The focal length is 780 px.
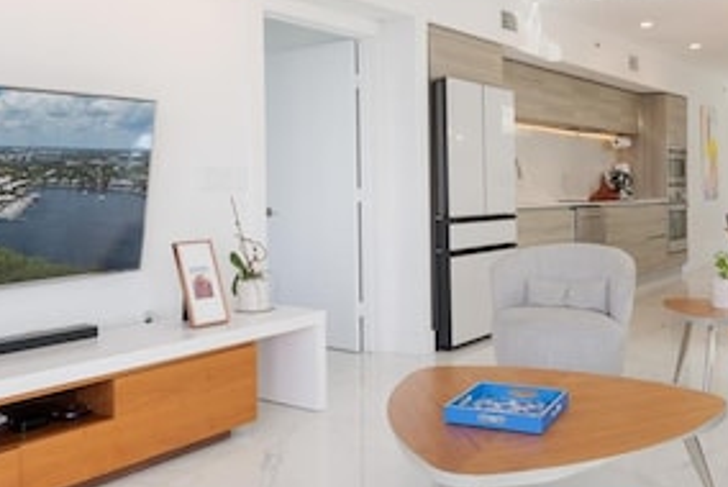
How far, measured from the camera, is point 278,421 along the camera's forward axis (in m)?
4.12

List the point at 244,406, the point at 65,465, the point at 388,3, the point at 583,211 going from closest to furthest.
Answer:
the point at 65,465, the point at 244,406, the point at 388,3, the point at 583,211

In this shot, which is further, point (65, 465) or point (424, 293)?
point (424, 293)

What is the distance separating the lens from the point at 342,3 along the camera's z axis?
484 cm

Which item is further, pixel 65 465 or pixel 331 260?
pixel 331 260

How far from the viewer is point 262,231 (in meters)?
4.55

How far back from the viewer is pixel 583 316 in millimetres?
3928

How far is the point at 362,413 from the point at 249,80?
1922 millimetres

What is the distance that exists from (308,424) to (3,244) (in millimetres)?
1652

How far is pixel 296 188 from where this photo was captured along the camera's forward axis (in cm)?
577

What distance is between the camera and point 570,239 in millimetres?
7313

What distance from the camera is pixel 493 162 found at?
232 inches

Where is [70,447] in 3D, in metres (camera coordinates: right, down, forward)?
(-1.09, 0.75, 3.13)

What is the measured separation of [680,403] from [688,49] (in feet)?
24.1

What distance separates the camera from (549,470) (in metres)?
2.13

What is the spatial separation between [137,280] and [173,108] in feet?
2.87

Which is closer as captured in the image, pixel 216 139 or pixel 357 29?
pixel 216 139

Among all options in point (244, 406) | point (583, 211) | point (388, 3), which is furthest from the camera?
point (583, 211)

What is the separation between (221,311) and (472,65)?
117 inches

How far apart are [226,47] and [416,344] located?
2420mm

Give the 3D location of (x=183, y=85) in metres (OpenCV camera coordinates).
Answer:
(-0.92, -0.82, 4.08)

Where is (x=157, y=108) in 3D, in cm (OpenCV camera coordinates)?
(-100, -68, 394)

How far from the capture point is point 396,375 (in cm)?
494
